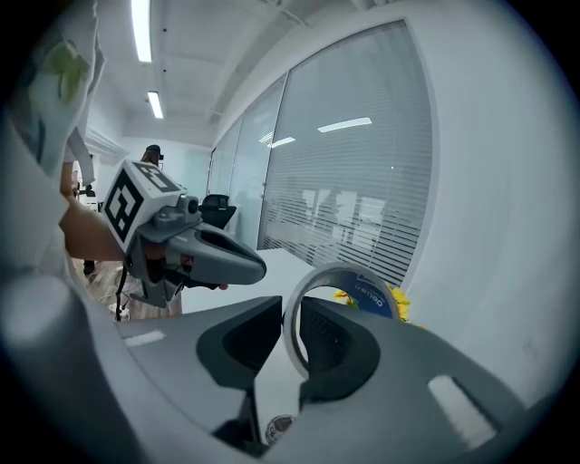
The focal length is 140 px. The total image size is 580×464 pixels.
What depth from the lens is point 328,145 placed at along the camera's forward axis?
2.160 ft

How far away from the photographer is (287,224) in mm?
947

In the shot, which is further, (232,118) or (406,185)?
(232,118)

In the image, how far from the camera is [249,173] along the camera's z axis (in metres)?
1.418

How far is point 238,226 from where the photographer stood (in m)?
1.708

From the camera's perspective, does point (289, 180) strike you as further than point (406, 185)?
Yes

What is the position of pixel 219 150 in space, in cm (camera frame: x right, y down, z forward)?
(-181.1, -201.3, 297.3)

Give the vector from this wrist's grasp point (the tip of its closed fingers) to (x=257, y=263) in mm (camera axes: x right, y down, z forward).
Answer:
(-29, -16, 39)

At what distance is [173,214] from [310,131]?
0.898m

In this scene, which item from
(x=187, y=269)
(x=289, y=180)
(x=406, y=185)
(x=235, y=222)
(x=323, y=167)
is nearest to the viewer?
(x=187, y=269)

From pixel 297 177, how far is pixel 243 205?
94.8 cm

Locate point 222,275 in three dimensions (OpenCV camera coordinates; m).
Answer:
(-0.068, 0.046, 0.123)

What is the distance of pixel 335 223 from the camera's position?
0.661m

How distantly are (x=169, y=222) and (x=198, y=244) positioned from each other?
3.9cm

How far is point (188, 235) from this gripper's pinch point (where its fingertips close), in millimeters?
116

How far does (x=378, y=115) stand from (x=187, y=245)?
0.778 metres

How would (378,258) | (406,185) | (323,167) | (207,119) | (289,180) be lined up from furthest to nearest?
(207,119)
(289,180)
(323,167)
(378,258)
(406,185)

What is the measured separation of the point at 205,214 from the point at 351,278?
1602mm

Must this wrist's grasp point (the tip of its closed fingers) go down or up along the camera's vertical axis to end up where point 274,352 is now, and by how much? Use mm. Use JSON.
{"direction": "down", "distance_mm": 225}

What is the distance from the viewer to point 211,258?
0.116 meters

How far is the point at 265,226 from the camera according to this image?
1.175 meters

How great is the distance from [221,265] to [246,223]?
1.467m

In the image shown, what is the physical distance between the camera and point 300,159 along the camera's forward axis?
2.708 ft

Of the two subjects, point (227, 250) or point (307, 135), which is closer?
point (227, 250)

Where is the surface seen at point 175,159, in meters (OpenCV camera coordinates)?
(-3.755, -2.276, 3.372)

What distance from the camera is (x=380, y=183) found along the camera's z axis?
0.484m

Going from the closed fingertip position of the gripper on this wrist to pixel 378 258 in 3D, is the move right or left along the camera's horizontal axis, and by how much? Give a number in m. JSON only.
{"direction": "right", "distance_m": 0.365}
